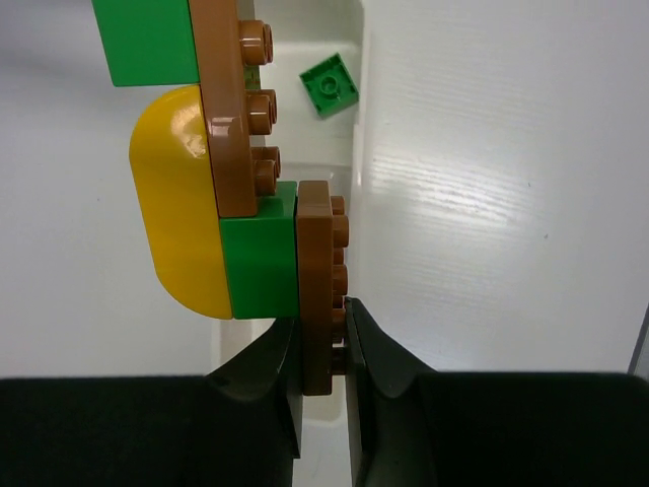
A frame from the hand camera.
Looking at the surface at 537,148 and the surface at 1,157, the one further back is the surface at 1,157.
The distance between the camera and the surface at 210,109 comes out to 91 millimeters.
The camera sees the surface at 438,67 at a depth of 289 millimeters.
